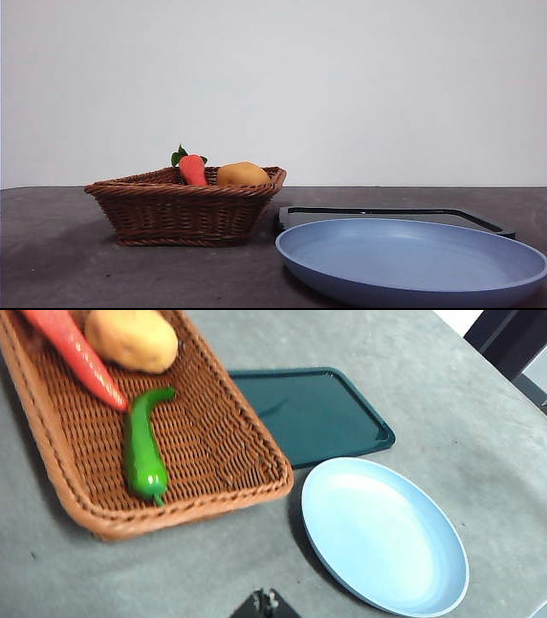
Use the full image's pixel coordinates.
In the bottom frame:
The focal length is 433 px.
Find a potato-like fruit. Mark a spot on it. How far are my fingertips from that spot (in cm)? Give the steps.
Where the fingertips would meet: at (265, 604), depth ≈ 13.3 cm
Potato-like fruit: at (131, 336), depth ≈ 42.3 cm
Forward = object depth − fingertip depth = 42.3 − 13.3 = 29.0 cm
Right of the fingertips ≈ -13.0 cm
Down from the fingertips ≈ -20.2 cm
Straight-line distance = √(forward² + right² + down²) = √(29.0² + (-13.0)² + (-20.2)²) = 37.7 cm
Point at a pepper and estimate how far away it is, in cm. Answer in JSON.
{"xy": [145, 446], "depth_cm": 37.2}
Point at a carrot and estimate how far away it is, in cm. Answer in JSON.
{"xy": [66, 340], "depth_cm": 39.1}
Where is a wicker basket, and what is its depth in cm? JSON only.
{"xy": [239, 492], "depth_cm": 35.1}
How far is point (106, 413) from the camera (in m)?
0.42
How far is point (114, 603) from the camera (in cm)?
32.3
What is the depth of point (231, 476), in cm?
42.1
